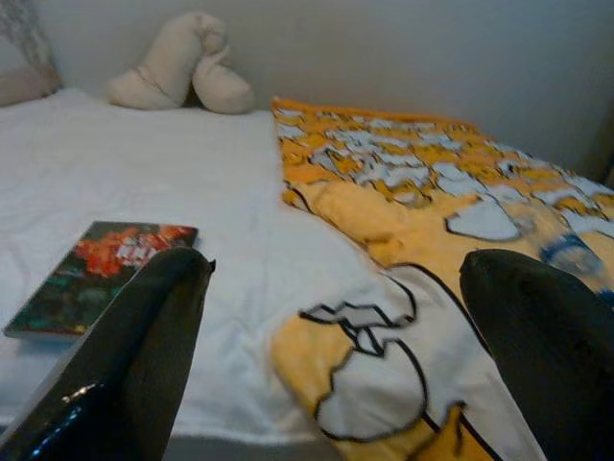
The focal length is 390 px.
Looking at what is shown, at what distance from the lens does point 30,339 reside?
1.179 feet

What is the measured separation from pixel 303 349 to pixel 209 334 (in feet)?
0.323

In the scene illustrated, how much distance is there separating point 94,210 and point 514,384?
2.065ft

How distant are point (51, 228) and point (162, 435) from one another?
1.843 ft

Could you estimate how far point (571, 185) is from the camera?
875 millimetres

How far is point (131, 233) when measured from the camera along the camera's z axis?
0.510 m

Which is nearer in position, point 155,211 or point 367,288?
point 367,288

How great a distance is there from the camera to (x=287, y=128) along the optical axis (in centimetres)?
113.3

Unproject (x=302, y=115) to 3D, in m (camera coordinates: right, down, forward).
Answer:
(-0.017, -0.378, 1.323)

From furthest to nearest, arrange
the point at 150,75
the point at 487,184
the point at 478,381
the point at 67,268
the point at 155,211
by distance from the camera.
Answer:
the point at 150,75 → the point at 487,184 → the point at 155,211 → the point at 67,268 → the point at 478,381

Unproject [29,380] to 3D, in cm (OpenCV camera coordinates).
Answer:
(-24.9, 13.7, 34.9)

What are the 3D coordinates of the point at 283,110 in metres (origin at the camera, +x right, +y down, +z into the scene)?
(-0.083, -0.401, 1.343)

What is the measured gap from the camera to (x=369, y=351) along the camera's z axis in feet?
1.276

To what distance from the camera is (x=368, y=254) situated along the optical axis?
1.801 feet

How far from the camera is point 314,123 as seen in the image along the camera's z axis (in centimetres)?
123.9

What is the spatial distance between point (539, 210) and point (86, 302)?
29.33 inches

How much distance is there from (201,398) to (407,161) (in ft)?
2.449

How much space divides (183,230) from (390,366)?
1.046 ft

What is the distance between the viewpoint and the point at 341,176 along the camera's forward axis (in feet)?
2.604

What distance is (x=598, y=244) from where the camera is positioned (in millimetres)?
610

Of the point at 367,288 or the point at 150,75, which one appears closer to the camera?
the point at 367,288

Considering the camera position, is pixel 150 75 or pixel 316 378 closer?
pixel 316 378

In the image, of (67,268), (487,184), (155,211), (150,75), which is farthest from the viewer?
(150,75)
